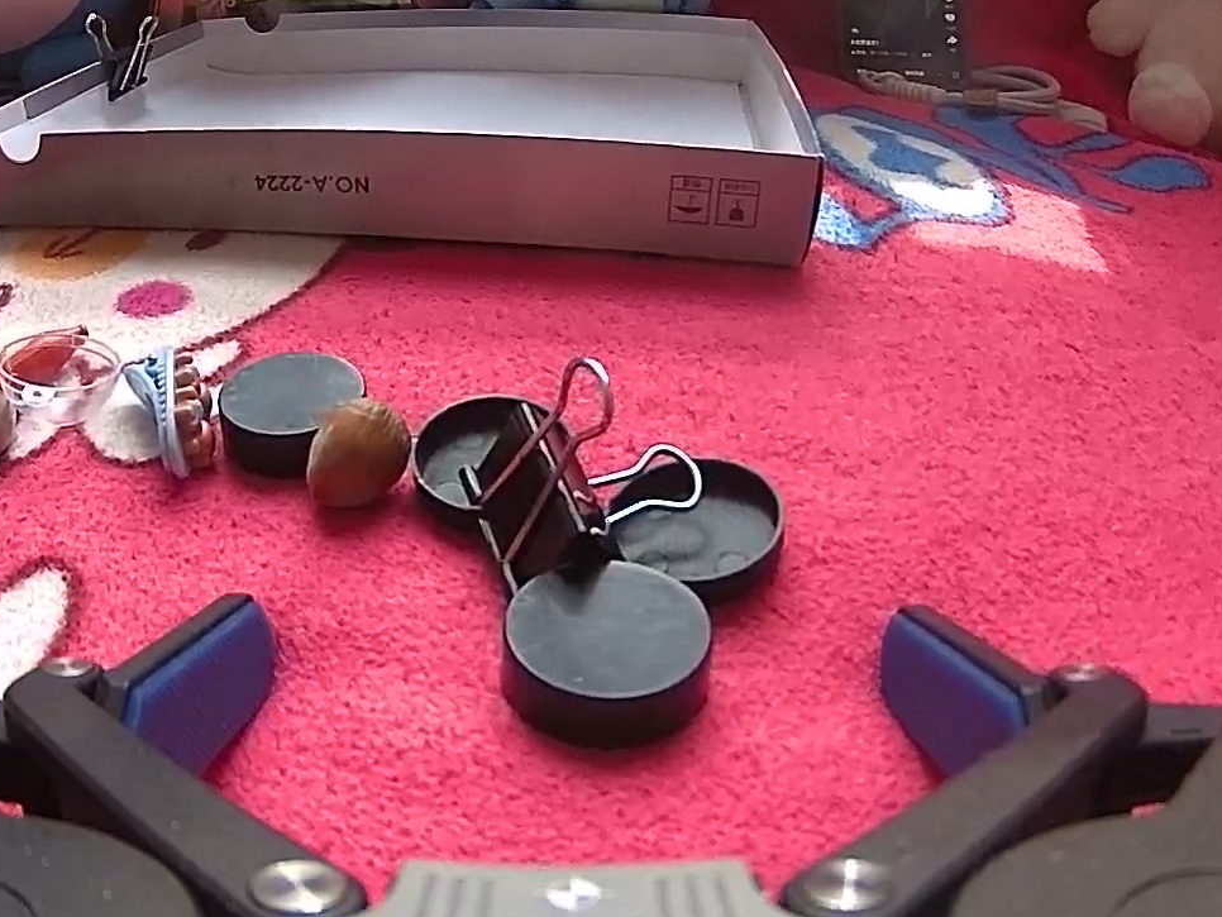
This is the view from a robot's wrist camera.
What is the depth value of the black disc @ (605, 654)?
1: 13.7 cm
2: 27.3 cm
1
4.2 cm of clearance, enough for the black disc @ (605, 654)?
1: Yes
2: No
1
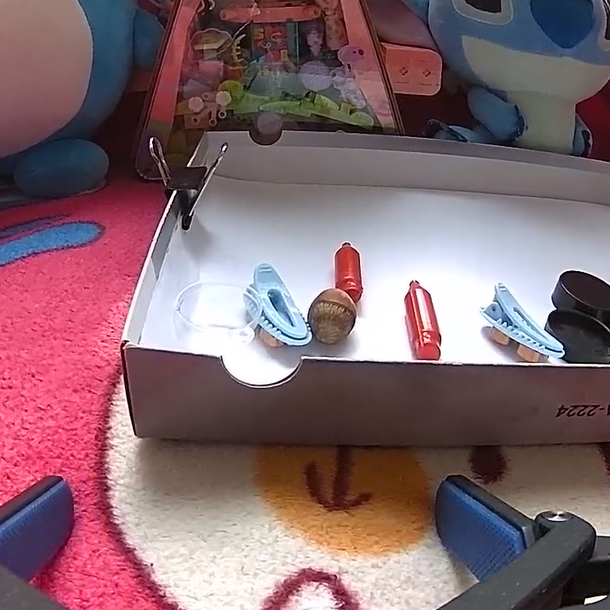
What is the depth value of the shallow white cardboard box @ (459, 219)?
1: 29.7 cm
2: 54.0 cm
1
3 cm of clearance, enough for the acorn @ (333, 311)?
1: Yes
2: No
1
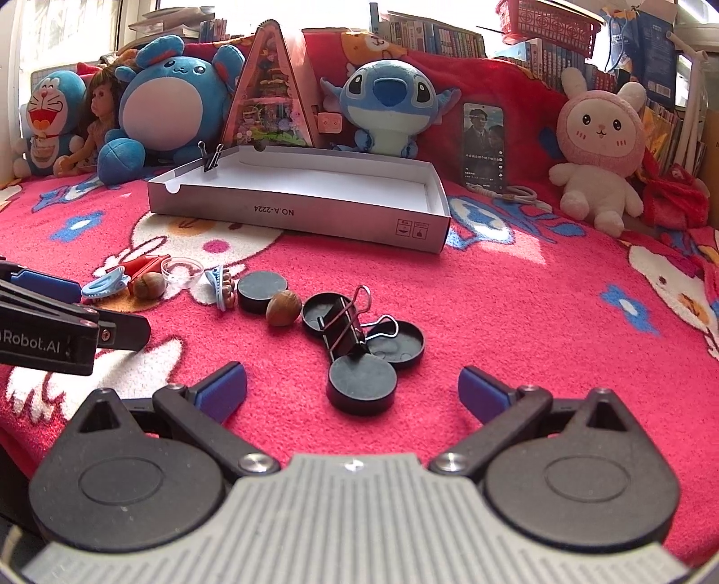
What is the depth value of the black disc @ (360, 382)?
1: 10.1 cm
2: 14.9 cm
2
